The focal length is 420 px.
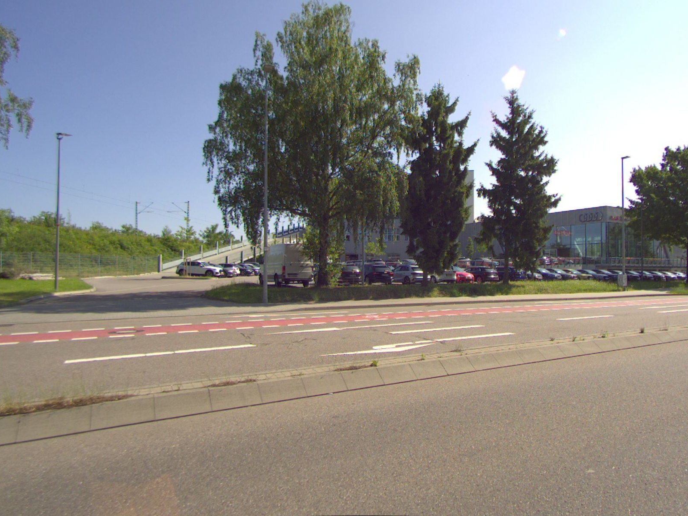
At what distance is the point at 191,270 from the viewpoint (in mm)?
43290

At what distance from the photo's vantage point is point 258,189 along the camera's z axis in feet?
73.3

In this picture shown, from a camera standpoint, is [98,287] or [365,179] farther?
[98,287]

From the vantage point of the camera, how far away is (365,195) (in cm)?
2028

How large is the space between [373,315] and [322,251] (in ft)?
38.1

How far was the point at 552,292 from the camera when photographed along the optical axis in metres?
26.1

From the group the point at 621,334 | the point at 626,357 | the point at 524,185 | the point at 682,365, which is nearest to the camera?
the point at 682,365

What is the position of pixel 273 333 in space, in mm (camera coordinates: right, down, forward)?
(-1514, 1568, 9191)

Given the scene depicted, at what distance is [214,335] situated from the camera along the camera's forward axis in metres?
9.00

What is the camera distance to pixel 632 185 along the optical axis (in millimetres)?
46214

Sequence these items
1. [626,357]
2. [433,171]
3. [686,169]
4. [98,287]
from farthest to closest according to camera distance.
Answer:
[686,169] > [98,287] > [433,171] > [626,357]

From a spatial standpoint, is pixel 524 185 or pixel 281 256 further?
pixel 524 185

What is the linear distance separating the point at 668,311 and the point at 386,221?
42.2 ft

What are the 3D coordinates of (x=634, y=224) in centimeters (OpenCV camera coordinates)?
(3233, -363, 4548)

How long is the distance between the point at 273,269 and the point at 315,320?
1470cm

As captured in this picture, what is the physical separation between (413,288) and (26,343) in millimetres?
18254

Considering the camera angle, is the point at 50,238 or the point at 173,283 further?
the point at 50,238

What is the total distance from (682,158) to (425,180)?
32.1 metres

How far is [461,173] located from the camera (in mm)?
24088

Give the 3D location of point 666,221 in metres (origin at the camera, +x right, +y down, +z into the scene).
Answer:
(31.06, -3.37, 39.29)

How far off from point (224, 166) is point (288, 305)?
1114 cm

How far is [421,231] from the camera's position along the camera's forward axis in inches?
970

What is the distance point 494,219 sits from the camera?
95.6 ft
